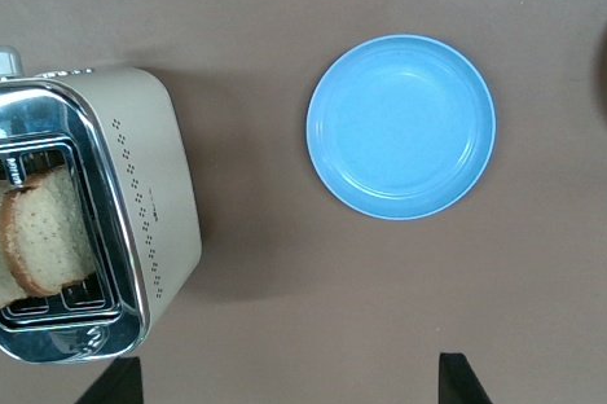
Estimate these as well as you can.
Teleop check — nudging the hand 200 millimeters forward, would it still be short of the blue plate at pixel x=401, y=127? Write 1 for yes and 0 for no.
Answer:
1
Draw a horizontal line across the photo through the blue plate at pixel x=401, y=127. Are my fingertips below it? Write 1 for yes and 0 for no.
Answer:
1.
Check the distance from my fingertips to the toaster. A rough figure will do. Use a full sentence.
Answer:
From the fingertips, the distance to the toaster comes to 324 millimeters.
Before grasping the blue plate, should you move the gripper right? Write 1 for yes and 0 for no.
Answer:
1
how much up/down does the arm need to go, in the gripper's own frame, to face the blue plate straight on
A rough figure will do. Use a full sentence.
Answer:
Looking through the wrist camera, the vertical separation between the gripper's forward line and the blue plate is 80 millimeters up.
